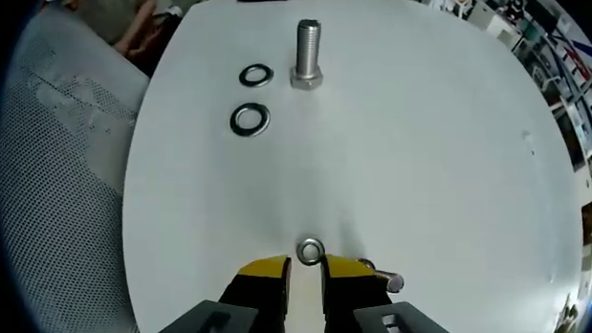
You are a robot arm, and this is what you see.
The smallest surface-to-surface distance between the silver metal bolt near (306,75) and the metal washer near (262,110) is 1.3 inches.
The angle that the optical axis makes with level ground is 67 deg.
